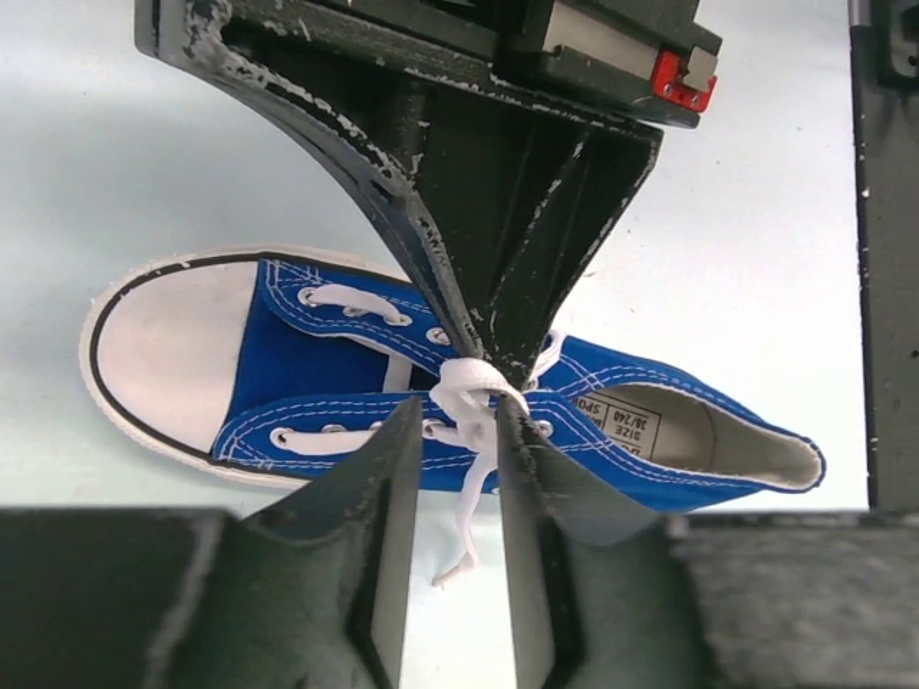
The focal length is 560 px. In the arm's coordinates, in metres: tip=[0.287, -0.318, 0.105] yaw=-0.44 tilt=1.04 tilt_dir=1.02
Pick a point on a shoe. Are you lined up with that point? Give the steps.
Shoe: pixel (253, 366)
Spot straight below the gripper: (448, 416)
Offset right in the picture ≈ -0.060 m
Offset up in the picture ≈ 0.018 m
Picture right, in the arm's axes = (cos(yaw), sin(yaw)) = (cos(-0.44), sin(-0.44)) = (0.905, -0.426)
Picture up, in the arm's axes = (-sin(yaw), cos(yaw)) = (0.426, 0.905)
Move = offset right · picture right + offset up · picture up = -0.060 · (0.905, -0.426) + 0.018 · (0.426, 0.905) = (-0.047, 0.042) m
New position = tip + move = (0.287, -0.318) + (-0.047, 0.042) = (0.240, -0.276) m
Length of the move = √((-0.047)² + 0.042²) = 0.063 m
Lined up (within 0.02 m)? 0.063 ≥ 0.02, so no
